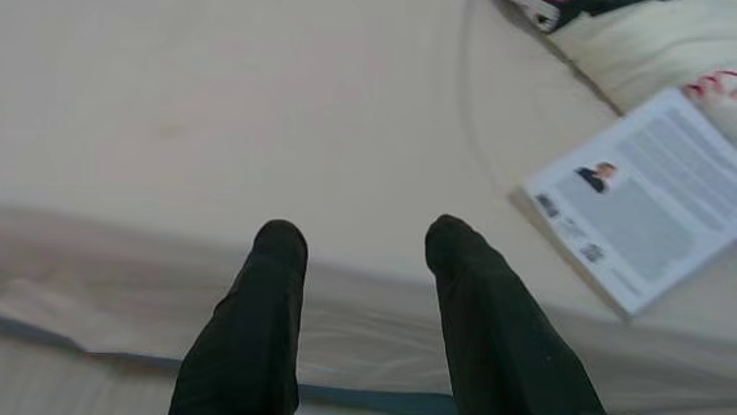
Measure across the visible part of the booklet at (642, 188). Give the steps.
Real size ≈ 13.9 cm
Edges: (602, 133), (700, 267)
Size in the image = √((700 − 602)² + (267 − 133)²) = 166 px
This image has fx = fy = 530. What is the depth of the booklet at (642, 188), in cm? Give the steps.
Depth = focal length × real size ÷ size in the image = 530 × 13.9 ÷ 166 = 44.4 cm
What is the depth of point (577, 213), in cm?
46.1
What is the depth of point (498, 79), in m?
0.59
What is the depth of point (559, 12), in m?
0.59
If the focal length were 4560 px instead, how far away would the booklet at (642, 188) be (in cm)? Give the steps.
Depth = focal length × real size ÷ size in the image = 4560 × 13.9 ÷ 166 = 381.8 cm
